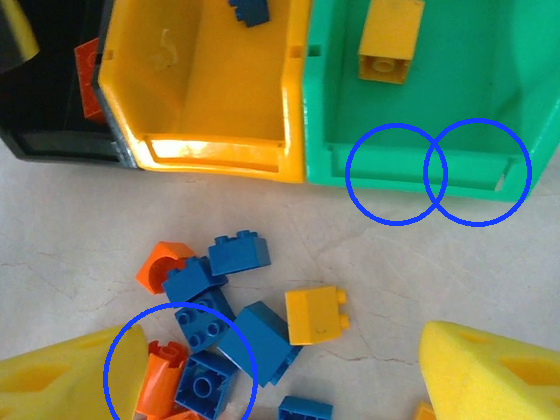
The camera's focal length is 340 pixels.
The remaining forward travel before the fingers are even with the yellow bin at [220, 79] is 21.7 cm.
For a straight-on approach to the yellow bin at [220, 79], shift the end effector 4.6 cm to the left and 4.7 cm up.
